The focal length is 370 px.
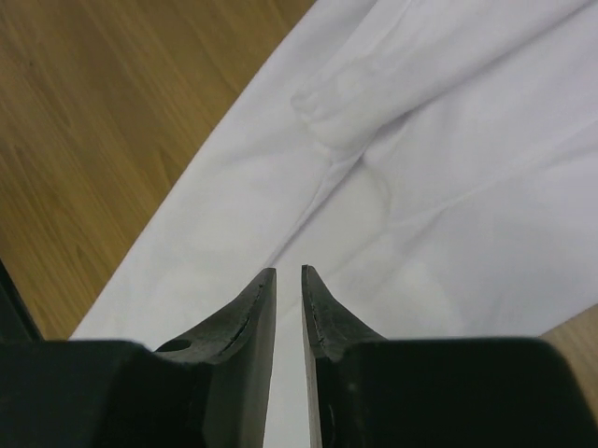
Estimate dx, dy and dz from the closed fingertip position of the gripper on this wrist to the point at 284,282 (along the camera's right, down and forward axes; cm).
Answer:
(-0.6, 2.0, 11.5)

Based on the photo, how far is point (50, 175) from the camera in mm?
344

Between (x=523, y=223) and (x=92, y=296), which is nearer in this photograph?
(x=523, y=223)

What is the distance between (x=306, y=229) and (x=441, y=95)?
117 mm

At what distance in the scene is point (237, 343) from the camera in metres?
0.075

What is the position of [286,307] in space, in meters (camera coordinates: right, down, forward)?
(-0.010, 0.058, 0.266)

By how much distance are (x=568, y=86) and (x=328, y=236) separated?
0.156 m

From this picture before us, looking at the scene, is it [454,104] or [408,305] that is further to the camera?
[408,305]

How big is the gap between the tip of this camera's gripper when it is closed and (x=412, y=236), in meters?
0.109

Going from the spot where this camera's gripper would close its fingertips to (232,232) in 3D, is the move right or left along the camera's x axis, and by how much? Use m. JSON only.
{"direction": "left", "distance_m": 0.046}

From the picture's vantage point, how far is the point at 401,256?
0.232m

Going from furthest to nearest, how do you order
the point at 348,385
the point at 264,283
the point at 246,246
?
1. the point at 246,246
2. the point at 264,283
3. the point at 348,385

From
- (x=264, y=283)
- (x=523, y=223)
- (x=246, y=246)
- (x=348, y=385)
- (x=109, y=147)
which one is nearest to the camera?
(x=348, y=385)

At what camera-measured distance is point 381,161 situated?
0.229 metres

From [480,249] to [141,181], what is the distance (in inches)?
10.15

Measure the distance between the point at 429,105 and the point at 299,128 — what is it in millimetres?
82

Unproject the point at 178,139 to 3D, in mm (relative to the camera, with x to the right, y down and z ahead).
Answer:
(-94, -68, 285)

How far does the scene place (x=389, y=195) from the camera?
230 mm

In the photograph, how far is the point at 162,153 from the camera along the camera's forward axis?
0.960ft

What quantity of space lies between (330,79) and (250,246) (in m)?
0.127

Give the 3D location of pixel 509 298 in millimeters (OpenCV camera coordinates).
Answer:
(120, 41, 211)

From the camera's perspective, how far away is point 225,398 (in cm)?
5.6

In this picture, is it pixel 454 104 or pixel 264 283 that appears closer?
pixel 264 283

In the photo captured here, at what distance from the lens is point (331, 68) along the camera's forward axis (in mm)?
232

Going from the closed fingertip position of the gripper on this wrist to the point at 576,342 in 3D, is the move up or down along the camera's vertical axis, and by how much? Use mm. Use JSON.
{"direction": "down", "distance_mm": 45}

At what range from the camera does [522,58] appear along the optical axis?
0.643 feet

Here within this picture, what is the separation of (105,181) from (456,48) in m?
0.288
